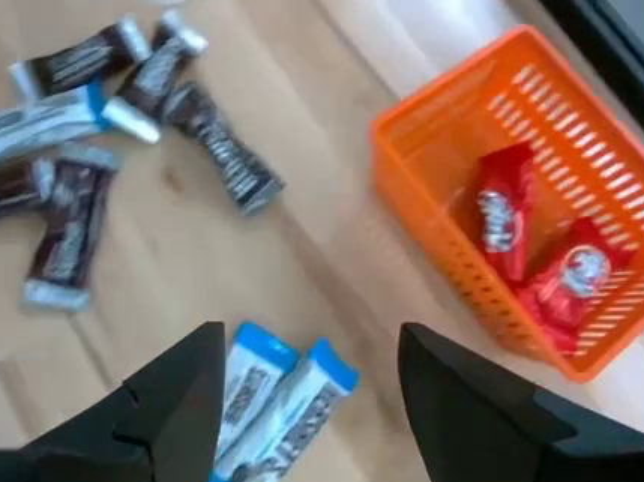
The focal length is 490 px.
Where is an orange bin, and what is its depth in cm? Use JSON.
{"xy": [512, 98], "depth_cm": 28.1}
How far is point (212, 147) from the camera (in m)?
0.266
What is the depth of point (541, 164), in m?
0.288
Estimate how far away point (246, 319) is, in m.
0.262
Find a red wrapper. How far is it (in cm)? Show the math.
Pixel: (506, 164)
Opposite edges: (483, 213), (528, 215)
Span in pixels = √((528 - 483)² + (215 - 213)²) = 45 px
Actual span ≈ 2.3 cm
Distance = focal length · actual span / span in pixels = 490 · 2.3 / 45 = 25.0 cm
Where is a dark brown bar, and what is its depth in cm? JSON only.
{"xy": [5, 189], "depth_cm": 25.5}
